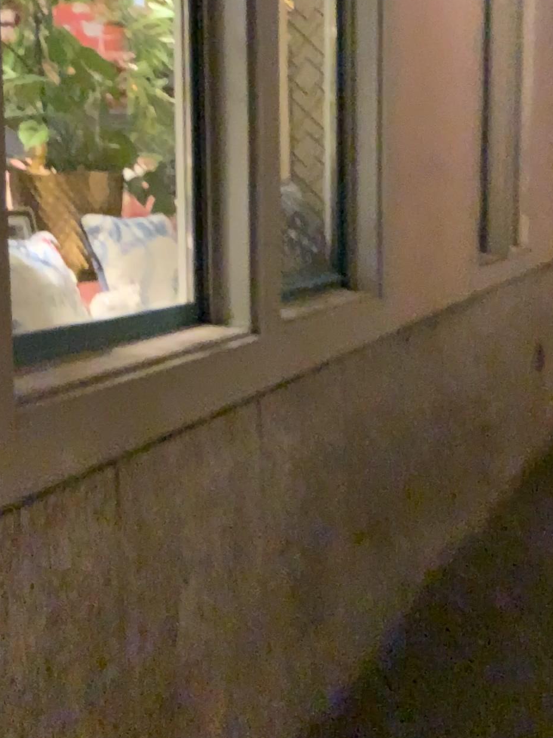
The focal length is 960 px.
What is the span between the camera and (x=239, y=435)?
2266 millimetres

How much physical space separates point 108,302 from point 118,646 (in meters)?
0.77

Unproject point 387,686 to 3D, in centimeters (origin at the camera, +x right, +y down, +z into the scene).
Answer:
(36, 103, 320)

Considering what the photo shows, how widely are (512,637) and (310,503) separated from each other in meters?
1.40

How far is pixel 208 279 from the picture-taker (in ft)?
7.79

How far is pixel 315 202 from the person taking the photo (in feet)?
10.3

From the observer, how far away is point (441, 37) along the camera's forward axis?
380cm

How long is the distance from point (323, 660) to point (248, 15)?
1.78 metres

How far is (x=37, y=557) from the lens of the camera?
1561mm

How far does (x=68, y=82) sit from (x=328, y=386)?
110 cm

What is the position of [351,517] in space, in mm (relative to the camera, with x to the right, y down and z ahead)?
(232, 455, 3003)

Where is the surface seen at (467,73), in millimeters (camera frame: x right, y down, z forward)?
(884, -1368, 4305)

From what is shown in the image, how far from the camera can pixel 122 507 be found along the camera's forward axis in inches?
70.9

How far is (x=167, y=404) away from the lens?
196 cm

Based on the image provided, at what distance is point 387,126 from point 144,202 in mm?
945

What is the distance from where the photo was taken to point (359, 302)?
3063mm

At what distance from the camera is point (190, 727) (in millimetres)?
2069
